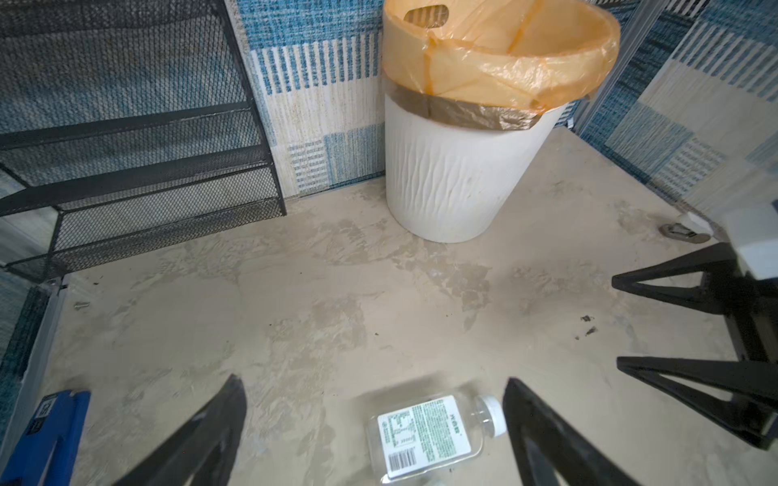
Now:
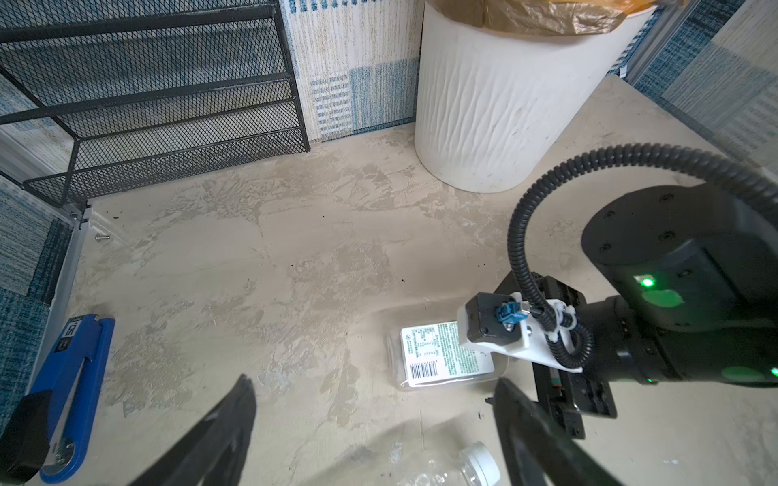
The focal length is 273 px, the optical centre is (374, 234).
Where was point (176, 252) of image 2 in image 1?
[156, 316]
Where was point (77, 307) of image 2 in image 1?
[51, 381]
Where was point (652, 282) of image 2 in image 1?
moved
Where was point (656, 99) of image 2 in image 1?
[600, 147]
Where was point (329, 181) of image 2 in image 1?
[306, 237]
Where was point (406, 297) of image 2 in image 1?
[380, 351]
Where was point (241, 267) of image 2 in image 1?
[220, 329]
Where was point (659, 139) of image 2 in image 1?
[603, 185]
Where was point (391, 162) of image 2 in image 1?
[365, 216]
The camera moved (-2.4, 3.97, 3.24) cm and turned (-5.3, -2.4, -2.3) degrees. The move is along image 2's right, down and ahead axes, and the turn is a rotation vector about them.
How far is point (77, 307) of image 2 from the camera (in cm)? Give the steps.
In image 1: (51, 381)
Lens distortion: small, but non-square pixels can throw off triangulation
Depth by eye ≈ 35.8 cm
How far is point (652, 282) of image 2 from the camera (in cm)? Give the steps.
In image 1: it moved, so can't triangulate
Depth by eye ≈ 14.5 cm
